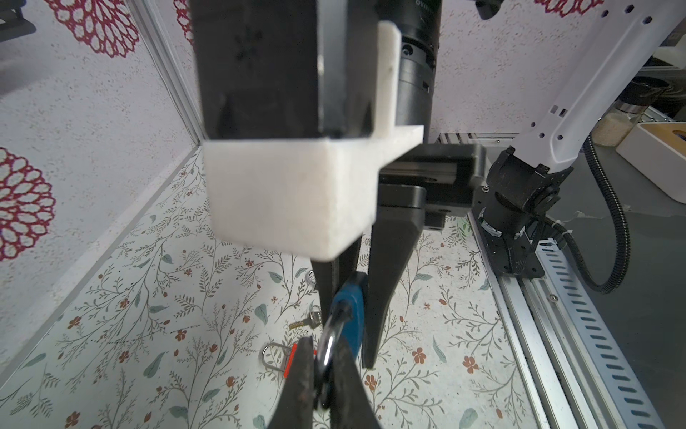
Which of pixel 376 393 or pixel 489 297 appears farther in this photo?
pixel 489 297

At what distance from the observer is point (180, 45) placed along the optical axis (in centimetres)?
61.3

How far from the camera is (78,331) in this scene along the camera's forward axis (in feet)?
1.271

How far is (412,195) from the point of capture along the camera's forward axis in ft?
0.335

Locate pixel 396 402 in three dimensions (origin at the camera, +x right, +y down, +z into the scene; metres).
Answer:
(0.091, 0.218, 0.294)

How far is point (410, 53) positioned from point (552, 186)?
359 mm

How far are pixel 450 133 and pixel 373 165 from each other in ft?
2.368

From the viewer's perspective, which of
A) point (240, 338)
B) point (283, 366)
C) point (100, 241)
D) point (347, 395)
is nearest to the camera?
point (347, 395)

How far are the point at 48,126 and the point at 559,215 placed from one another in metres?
0.942

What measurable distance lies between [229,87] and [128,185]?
0.695 metres

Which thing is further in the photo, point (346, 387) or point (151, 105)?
point (151, 105)

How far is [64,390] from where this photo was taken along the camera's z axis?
333mm

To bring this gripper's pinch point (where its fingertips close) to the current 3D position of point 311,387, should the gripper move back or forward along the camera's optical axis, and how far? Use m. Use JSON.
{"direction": "back", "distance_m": 0.025}

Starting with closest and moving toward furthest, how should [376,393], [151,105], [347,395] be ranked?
[347,395], [376,393], [151,105]

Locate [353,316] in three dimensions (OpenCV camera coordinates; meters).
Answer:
(0.014, 0.045, 0.110)

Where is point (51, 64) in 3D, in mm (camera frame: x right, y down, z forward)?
(-475, -245, 421)

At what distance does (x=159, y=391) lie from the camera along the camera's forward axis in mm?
323

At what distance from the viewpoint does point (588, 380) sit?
29.2 cm

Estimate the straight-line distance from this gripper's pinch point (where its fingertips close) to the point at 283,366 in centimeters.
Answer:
28.1

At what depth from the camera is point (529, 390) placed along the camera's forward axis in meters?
0.291

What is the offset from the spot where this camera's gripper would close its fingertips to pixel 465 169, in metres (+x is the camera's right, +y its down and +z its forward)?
(0.062, -0.068, 0.008)

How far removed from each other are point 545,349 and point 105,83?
889 millimetres

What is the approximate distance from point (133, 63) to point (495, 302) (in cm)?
86.5

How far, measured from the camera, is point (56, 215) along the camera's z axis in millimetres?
442

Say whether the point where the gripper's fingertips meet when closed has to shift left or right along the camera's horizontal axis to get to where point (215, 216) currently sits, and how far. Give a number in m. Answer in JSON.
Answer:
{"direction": "left", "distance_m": 0.023}

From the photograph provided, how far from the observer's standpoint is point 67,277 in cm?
46.0

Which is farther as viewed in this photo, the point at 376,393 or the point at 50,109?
the point at 50,109
